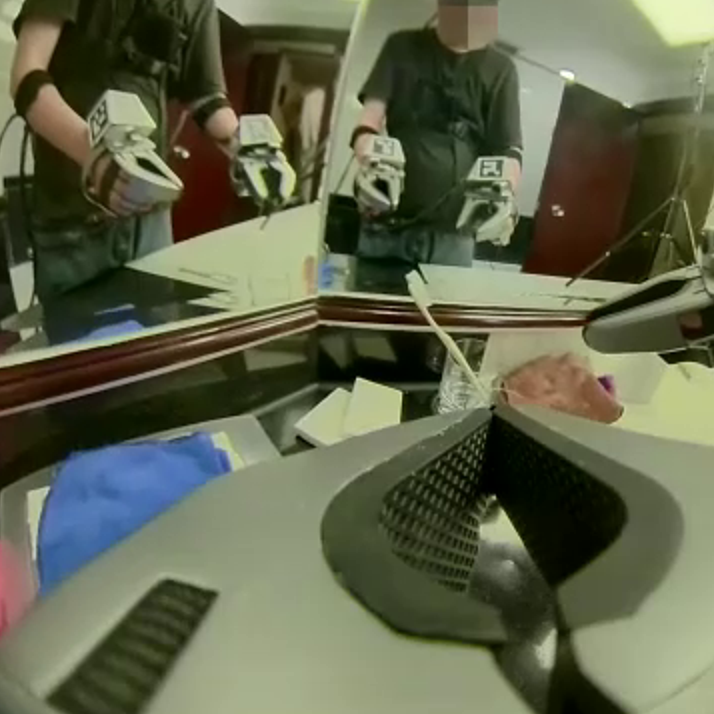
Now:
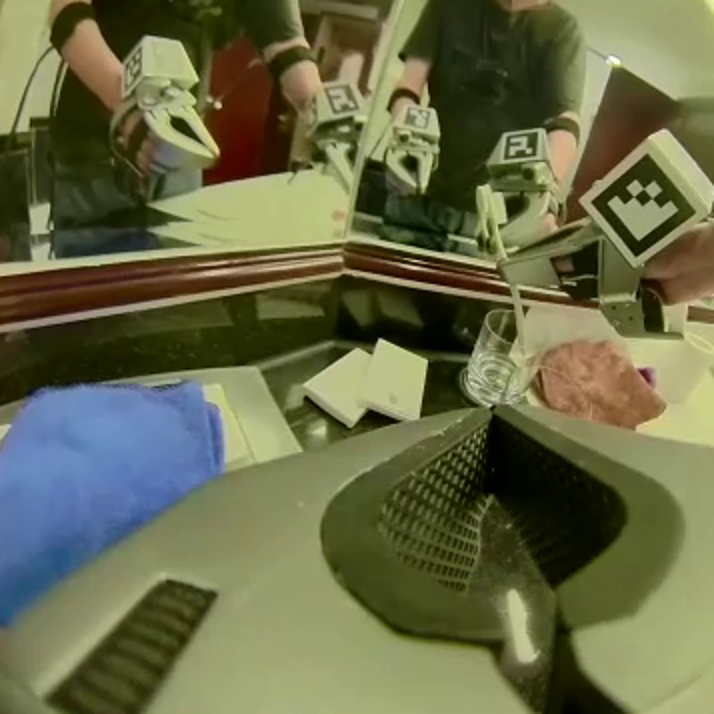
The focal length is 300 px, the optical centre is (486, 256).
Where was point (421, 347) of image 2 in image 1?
[395, 380]
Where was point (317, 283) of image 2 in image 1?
[296, 334]
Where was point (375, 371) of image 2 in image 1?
[355, 406]
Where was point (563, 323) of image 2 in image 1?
[527, 343]
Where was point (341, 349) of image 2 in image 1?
[324, 390]
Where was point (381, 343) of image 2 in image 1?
[358, 381]
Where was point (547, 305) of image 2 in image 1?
[509, 329]
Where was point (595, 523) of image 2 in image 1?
on the gripper
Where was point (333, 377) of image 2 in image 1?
[319, 415]
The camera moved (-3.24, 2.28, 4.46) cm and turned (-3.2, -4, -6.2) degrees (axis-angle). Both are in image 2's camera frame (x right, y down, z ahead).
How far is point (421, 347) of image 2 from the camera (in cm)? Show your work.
Match in image 1: (395, 380)
Lens distortion: too large to triangulate
Estimated depth ≈ 37.3 cm
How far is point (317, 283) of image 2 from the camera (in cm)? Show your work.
Match in image 1: (296, 334)
Lens distortion: too large to triangulate
Estimated depth ≈ 28.5 cm
